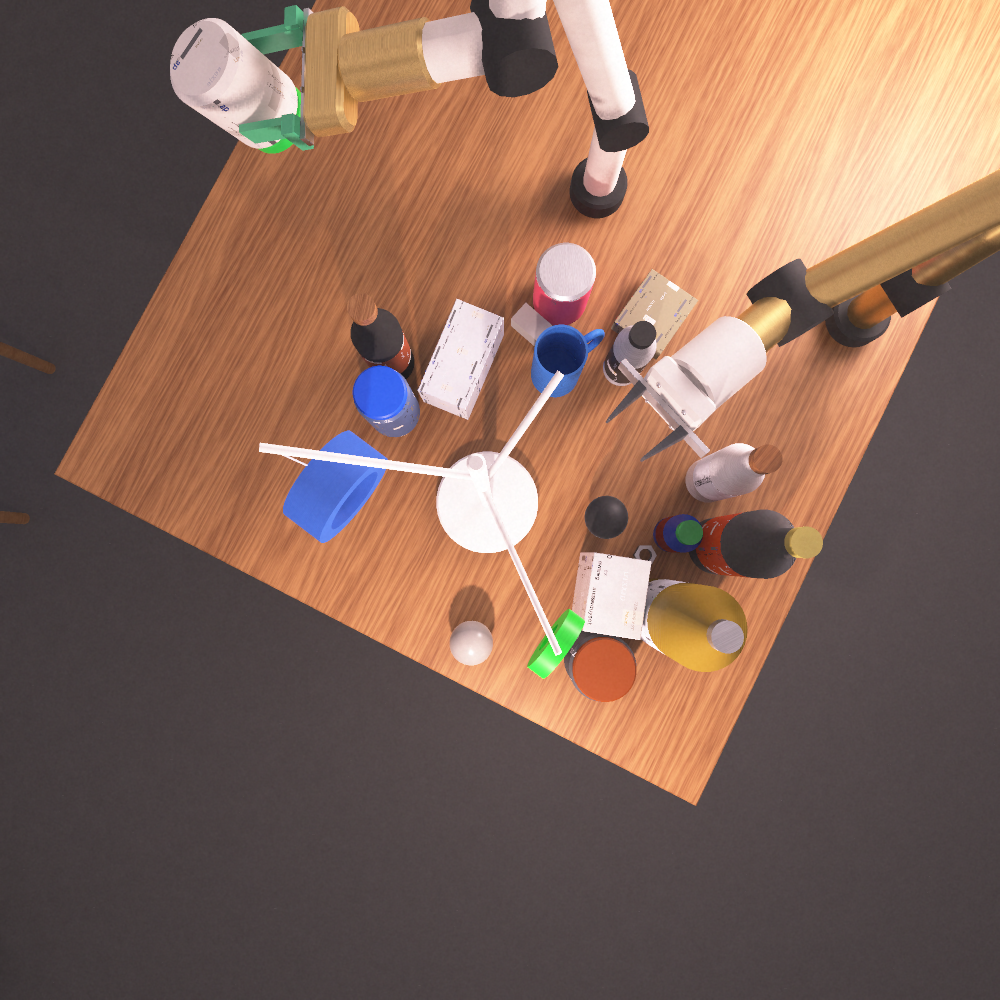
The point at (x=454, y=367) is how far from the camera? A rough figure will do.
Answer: 0.95 m.
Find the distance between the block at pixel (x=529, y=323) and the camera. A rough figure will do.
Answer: 1.00 m.
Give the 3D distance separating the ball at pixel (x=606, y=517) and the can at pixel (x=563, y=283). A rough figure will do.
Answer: I get 0.30 m.
